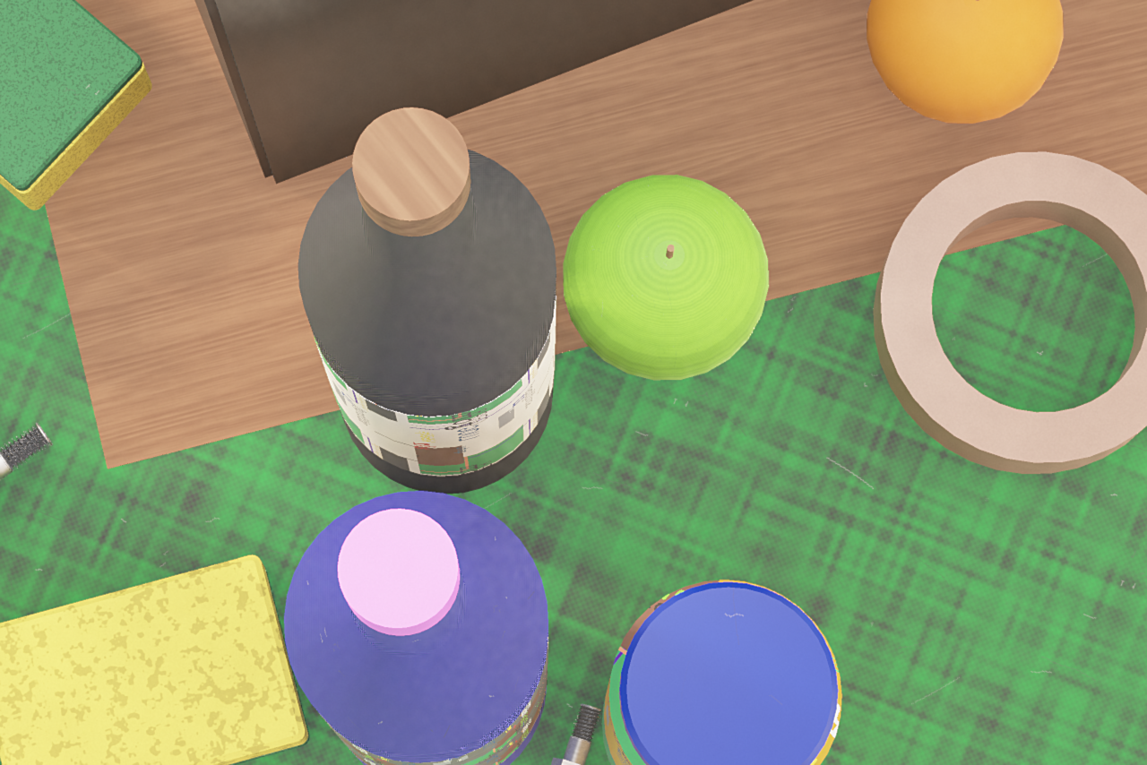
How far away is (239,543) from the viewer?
1054 mm

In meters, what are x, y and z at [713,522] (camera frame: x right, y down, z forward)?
(0.049, 0.049, 1.057)

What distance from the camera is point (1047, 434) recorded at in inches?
40.93

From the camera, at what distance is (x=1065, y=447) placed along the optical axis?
103.9 centimetres

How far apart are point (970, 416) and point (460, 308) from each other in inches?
10.29

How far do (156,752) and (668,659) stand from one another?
201 millimetres

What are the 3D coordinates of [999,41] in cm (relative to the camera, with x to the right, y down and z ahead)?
(14.6, -11.7, 102.9)

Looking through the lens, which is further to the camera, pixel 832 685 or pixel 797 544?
pixel 797 544

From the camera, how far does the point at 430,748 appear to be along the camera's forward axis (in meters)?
0.853

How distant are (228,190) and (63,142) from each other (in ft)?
0.211

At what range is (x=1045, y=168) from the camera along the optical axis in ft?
3.471

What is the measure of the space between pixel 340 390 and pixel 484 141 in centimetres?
17.4

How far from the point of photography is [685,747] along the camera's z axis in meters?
0.909

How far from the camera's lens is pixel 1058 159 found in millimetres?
1059

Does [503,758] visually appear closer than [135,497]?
Yes

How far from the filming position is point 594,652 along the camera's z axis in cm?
104.8

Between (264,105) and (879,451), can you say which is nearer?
(264,105)
